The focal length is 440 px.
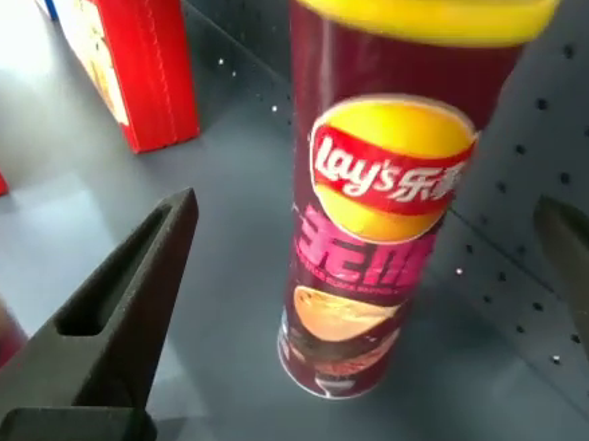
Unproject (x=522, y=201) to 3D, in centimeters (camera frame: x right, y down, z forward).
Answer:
(11.3, -0.9, 20.7)

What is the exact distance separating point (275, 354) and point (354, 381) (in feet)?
0.233

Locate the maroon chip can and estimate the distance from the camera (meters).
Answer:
(384, 232), 0.133 meters

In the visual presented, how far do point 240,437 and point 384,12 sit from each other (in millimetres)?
229

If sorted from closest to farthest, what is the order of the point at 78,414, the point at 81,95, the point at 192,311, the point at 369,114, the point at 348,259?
the point at 78,414, the point at 369,114, the point at 348,259, the point at 192,311, the point at 81,95

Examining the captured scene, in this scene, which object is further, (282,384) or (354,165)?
(282,384)

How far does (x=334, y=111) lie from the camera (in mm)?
111

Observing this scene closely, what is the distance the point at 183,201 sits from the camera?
11.4 cm

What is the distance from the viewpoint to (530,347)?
0.771 ft

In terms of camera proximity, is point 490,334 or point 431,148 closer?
point 431,148

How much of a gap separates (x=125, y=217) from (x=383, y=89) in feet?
0.917

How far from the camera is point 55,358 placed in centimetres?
7.3

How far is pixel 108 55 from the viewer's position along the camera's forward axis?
31.2cm

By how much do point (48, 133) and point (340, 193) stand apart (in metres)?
0.361

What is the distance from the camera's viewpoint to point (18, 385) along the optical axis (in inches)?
2.72

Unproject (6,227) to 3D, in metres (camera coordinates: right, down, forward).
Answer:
(-0.205, 0.005, 0.332)

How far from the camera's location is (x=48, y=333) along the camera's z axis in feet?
0.254

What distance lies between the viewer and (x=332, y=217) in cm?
13.6
